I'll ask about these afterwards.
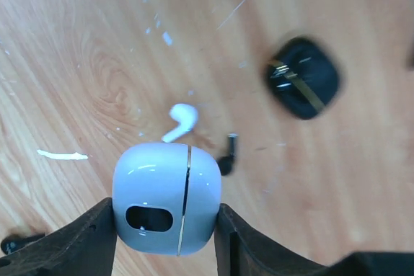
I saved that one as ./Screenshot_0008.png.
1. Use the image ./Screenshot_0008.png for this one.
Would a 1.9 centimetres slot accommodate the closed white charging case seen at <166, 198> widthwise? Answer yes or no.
No.
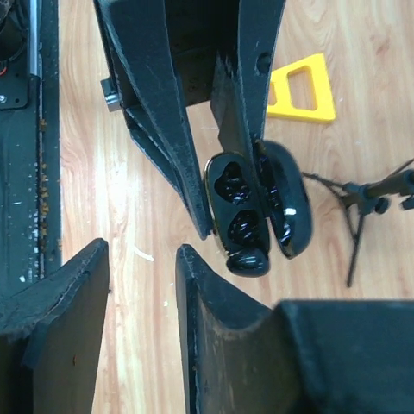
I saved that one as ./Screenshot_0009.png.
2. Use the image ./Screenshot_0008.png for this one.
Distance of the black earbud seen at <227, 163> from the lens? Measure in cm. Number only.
23.5
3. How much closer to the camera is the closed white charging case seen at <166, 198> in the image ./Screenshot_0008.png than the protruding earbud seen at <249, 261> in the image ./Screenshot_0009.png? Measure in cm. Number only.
4.6
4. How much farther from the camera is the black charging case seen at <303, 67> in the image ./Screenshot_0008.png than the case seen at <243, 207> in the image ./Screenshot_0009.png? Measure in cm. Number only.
3.5
